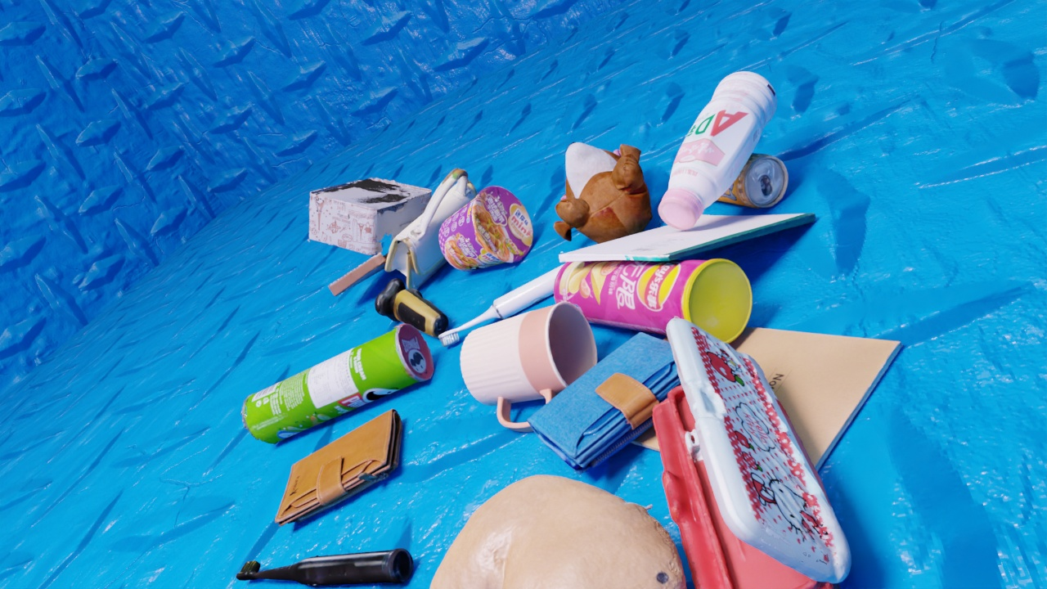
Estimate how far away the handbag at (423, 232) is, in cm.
111.8
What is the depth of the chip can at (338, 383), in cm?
90.1
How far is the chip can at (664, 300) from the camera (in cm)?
69.7
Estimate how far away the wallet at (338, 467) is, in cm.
76.9
